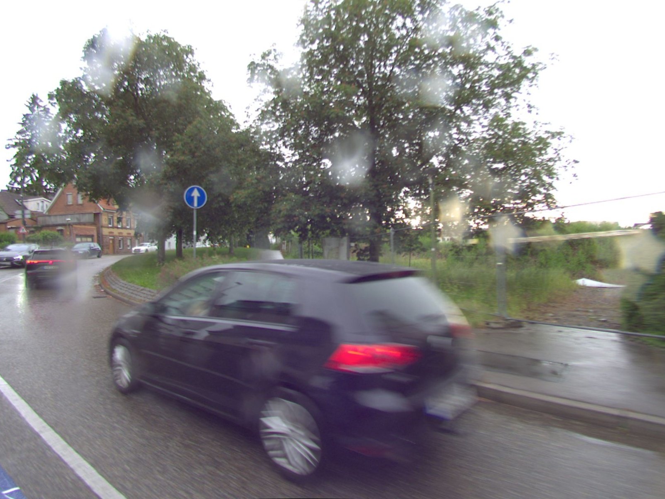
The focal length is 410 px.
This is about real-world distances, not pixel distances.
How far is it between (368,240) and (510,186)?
4.45 metres

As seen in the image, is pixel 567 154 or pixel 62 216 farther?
pixel 62 216

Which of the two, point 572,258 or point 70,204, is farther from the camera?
point 70,204

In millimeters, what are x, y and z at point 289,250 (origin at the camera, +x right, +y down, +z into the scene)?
(-4231, 151, 40468)

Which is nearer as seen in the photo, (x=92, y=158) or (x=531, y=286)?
(x=531, y=286)

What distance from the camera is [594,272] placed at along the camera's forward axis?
20.8 meters

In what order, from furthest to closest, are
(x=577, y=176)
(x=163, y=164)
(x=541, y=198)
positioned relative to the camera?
(x=163, y=164) → (x=577, y=176) → (x=541, y=198)

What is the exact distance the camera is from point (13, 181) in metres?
62.1

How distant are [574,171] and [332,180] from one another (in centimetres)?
907

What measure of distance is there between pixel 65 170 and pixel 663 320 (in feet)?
82.9

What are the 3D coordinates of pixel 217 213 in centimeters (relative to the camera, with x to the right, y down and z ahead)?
(-511, -154, 1807)

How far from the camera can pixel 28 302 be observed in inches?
480

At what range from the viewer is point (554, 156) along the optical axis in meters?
16.3

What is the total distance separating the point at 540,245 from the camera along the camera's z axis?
1409cm

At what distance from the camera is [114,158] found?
18043mm

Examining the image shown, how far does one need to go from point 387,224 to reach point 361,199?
188cm

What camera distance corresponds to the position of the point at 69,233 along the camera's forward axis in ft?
152

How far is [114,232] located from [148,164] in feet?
137

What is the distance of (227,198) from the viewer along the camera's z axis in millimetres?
18207

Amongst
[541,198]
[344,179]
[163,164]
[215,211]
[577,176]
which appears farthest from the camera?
[215,211]

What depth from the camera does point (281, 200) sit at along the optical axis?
600 inches

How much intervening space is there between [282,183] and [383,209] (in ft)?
13.6

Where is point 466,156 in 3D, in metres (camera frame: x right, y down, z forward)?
(4.57, -3.09, 14.56)
